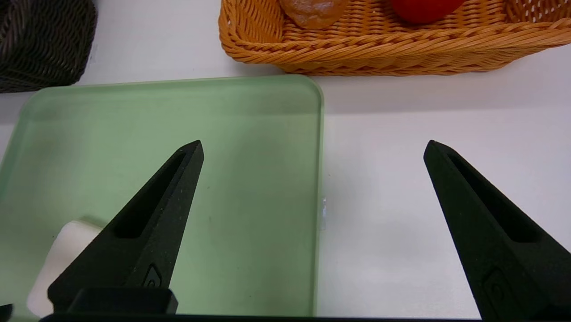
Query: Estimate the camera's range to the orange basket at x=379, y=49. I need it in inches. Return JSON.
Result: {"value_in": 8.7}
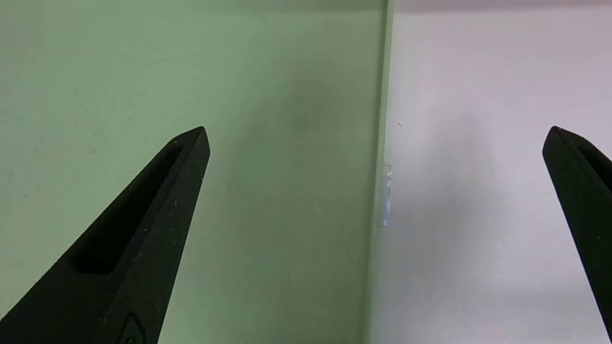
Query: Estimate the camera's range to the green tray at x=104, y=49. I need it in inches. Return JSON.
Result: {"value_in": 11.1}
